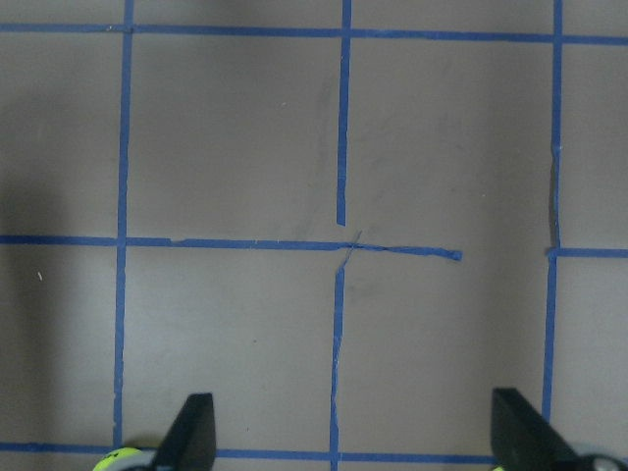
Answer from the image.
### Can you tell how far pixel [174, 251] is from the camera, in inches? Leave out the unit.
20

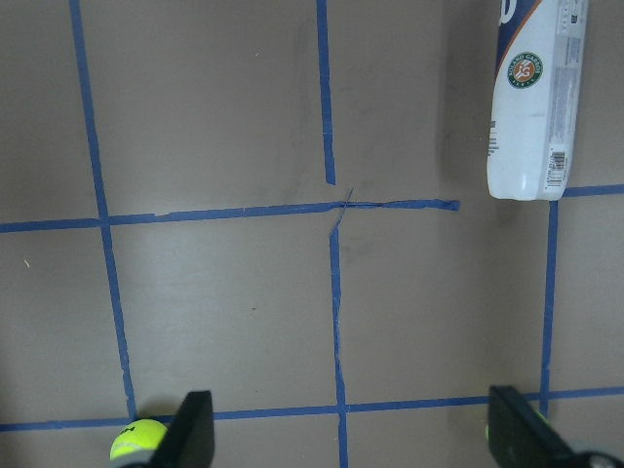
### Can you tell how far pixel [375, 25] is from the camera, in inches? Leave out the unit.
18

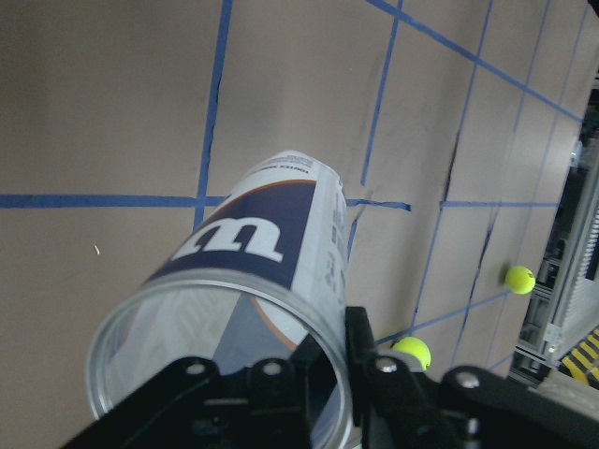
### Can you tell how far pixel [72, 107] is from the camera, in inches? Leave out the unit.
12

